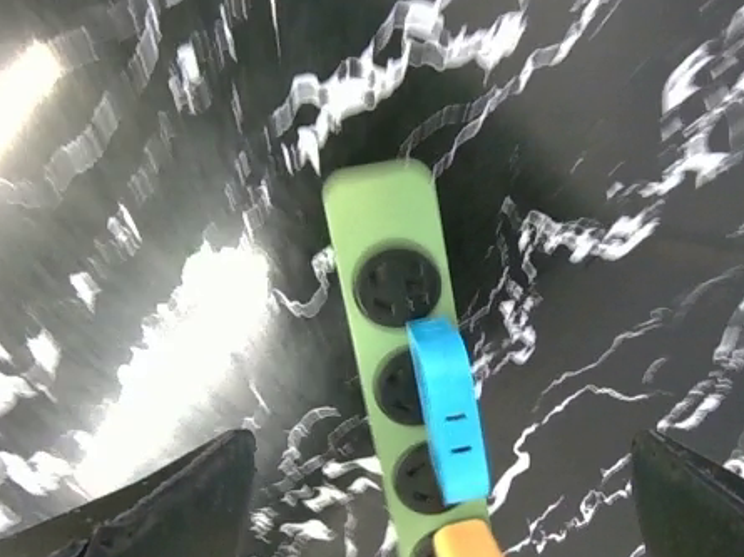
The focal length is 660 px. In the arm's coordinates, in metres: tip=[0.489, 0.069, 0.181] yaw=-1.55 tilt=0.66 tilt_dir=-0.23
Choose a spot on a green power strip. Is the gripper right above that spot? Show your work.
Green power strip: at (380, 204)
Spot straight below the gripper: (381, 329)
Error right in the picture ≈ 0.001 m
Error up in the picture ≈ 0.052 m
Picture right, in the arm's axes = (cos(yaw), sin(yaw)) = (cos(-1.55), sin(-1.55)) = (0.021, -1.000)
Picture up, in the arm's axes = (-sin(yaw), cos(yaw)) = (1.000, 0.021)
Move = error right * picture right + error up * picture up = 0.001 * (0.021, -1.000) + 0.052 * (1.000, 0.021) = (0.052, 0.000) m
Goal = tip + move = (0.489, 0.069) + (0.052, 0.000) = (0.541, 0.069) m
Distance to move = sqrt(0.052^2 + 0.000^2) = 0.052 m
Lined up (within 0.02 m)? 0.052 >= 0.02, so no
